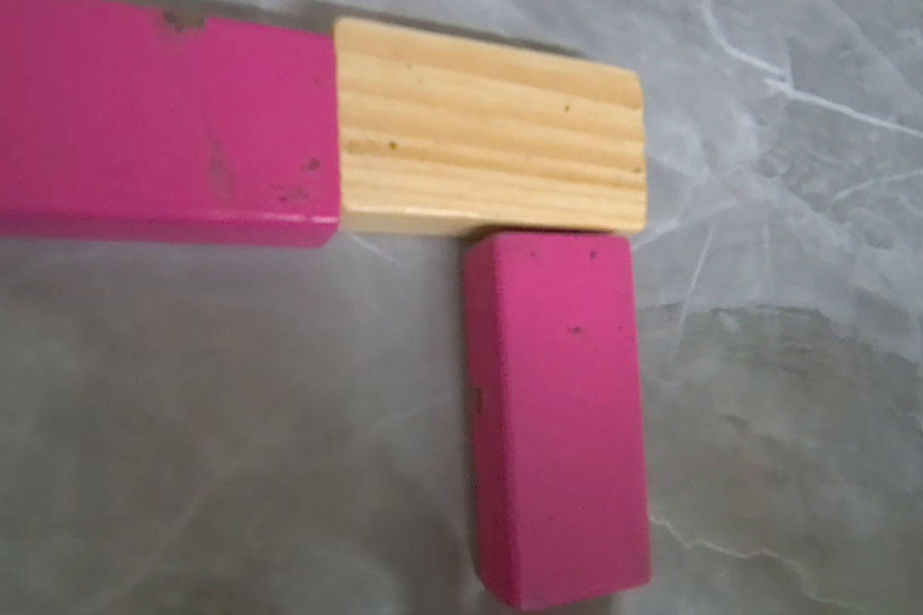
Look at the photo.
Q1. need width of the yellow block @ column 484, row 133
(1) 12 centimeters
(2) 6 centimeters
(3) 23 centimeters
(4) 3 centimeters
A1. 4

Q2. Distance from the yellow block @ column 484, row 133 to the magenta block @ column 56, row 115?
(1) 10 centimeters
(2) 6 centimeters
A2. 2

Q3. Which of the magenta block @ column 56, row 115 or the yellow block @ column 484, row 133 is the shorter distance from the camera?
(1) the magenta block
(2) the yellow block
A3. 1

